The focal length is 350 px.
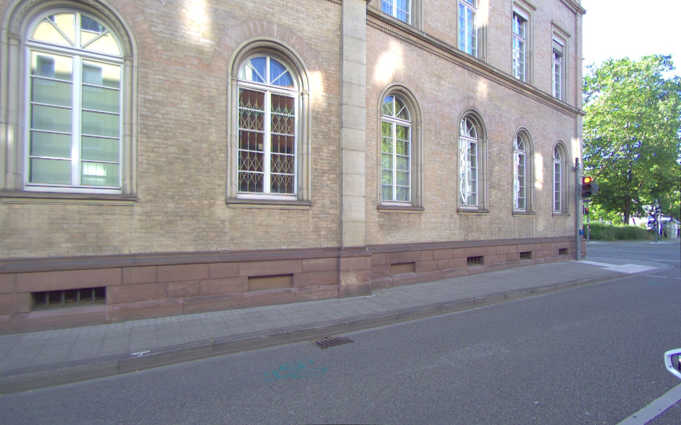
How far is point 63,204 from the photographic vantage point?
193 inches

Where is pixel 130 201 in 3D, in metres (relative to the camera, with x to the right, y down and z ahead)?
(-3.21, -0.20, 5.28)

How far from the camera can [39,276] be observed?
4708 mm

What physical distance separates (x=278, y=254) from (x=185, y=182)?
1933 millimetres

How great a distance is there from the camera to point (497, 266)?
1074 cm

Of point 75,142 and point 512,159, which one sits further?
point 512,159

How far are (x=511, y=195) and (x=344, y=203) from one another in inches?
306

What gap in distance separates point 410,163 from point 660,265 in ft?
36.0

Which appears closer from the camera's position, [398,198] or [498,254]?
[398,198]

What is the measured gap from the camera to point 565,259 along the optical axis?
1327cm

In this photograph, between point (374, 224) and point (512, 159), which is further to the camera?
point (512, 159)

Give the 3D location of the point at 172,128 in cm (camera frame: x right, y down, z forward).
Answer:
(-272, -133, 559)

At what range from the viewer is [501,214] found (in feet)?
36.5

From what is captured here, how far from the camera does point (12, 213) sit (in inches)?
183

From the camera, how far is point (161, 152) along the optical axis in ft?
18.0

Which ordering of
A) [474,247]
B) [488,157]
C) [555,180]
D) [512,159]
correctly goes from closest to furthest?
[474,247], [488,157], [512,159], [555,180]

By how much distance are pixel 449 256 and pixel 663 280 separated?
5.64 meters

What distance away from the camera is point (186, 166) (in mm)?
5638

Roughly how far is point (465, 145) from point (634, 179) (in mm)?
35636

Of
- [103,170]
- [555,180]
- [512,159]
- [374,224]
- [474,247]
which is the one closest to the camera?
[103,170]

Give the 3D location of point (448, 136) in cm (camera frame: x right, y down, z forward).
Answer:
(286, -205, 950)

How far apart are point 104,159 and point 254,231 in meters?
2.59

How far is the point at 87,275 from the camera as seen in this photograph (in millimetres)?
4946
